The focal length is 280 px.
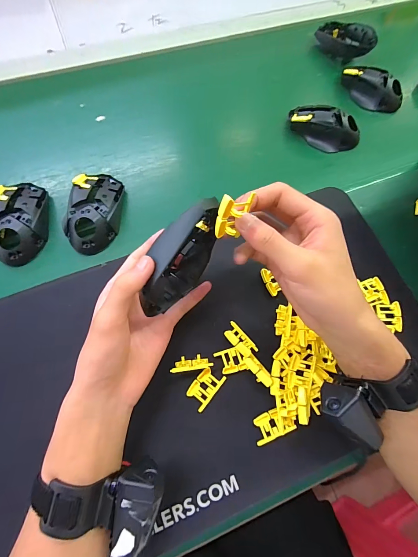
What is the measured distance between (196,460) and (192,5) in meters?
0.825

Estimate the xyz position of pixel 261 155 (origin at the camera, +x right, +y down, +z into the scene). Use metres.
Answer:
(0.087, -0.205, 0.461)

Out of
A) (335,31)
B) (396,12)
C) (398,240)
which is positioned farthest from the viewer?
(396,12)

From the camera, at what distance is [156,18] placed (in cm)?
55.9

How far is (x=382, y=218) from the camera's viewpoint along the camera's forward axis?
39.3cm

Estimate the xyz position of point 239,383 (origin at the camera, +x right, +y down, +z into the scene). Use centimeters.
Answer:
(3.4, 11.6, 30.7)

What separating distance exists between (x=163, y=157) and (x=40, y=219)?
0.199m

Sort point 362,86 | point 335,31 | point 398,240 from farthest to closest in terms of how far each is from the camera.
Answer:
point 335,31 → point 362,86 → point 398,240

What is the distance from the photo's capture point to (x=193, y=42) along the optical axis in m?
0.557

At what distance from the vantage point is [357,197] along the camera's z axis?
0.412 m

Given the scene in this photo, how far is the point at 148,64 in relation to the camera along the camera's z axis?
0.544 m

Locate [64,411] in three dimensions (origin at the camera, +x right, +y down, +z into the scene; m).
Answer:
(-0.119, 0.109, 0.228)

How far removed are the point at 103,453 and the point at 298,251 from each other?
228mm

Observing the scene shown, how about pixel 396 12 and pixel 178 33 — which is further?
pixel 396 12

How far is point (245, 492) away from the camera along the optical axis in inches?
10.90

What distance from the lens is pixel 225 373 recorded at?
305 millimetres

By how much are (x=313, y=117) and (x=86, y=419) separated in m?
0.495

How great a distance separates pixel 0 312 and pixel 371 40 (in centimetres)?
73.3

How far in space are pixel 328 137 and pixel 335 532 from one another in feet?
2.023

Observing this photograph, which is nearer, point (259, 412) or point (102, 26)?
point (259, 412)

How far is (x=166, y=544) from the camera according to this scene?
0.857 ft

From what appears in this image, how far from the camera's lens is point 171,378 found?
0.973ft

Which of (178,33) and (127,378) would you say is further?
(178,33)
